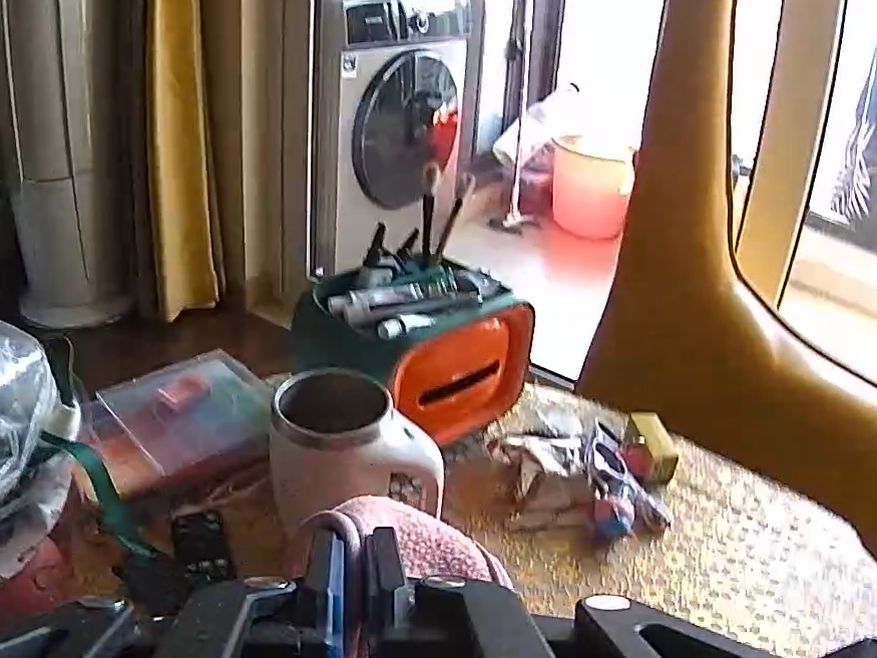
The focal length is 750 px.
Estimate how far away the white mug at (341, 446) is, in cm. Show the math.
True span ≈ 11.7 cm
Edges: (269, 455), (429, 436)
Span in pixels = √((429 - 269)² + (455 - 436)²) = 161 px
Depth = focal length × true span / span in pixels = 750 × 11.7 / 161 = 54.5 cm
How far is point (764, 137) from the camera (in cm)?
103.7
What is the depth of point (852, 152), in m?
2.045
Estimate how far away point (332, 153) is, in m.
1.841
